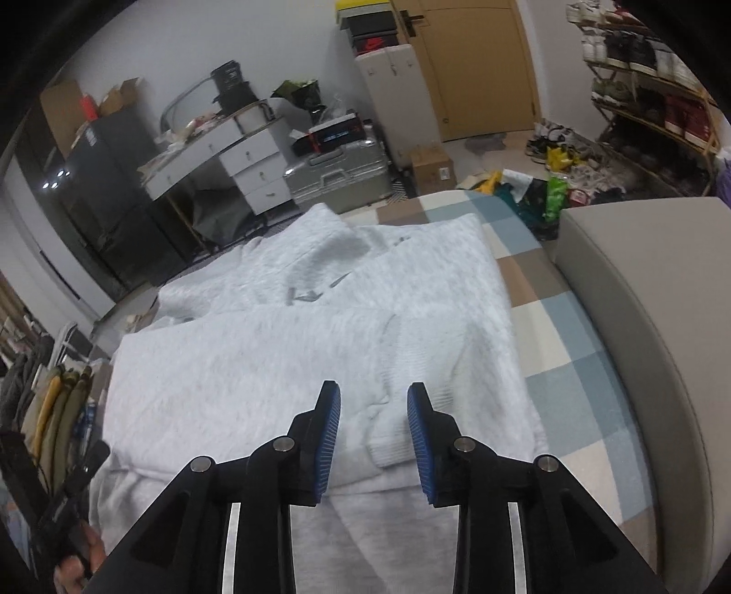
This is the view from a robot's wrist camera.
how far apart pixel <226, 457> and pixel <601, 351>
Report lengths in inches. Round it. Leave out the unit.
11
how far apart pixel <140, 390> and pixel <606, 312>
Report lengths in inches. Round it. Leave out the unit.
18
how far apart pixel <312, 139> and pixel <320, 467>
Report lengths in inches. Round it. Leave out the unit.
50
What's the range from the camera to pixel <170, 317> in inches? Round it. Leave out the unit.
13
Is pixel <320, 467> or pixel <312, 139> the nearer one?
pixel <320, 467>
